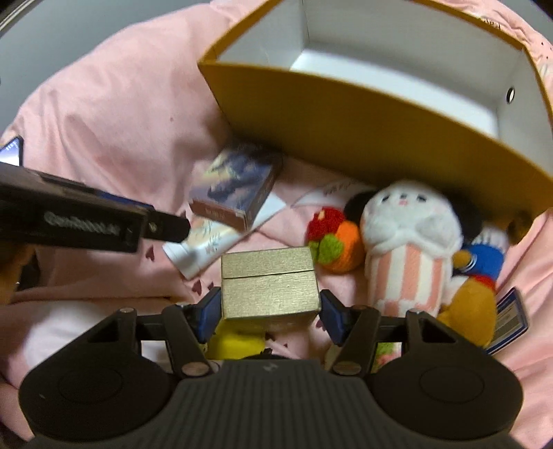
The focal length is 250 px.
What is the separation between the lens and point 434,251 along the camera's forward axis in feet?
0.47

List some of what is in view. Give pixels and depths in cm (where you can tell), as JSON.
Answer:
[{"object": "small gold box", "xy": [270, 283], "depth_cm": 13.8}, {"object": "yellow toy", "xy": [235, 342]}]

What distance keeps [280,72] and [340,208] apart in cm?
12.7

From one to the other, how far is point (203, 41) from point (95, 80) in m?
0.12

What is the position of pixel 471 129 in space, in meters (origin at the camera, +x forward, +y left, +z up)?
(0.109, -0.117, 0.061)

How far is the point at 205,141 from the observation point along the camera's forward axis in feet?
0.79

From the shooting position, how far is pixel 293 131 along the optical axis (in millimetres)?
211

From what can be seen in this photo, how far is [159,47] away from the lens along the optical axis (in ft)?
0.64

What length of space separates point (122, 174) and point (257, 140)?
13.8 cm

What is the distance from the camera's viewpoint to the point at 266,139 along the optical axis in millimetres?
245

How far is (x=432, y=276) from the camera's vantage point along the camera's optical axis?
13.9cm

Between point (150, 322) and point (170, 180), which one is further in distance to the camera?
point (170, 180)

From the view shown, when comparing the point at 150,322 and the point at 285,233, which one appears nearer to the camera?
the point at 150,322

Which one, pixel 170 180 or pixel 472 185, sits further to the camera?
pixel 170 180

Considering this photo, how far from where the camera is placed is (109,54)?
6.97 inches

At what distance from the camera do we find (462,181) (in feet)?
0.50

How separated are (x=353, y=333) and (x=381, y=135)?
142 mm

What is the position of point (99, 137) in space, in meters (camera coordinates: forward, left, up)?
(0.175, 0.149, 0.081)
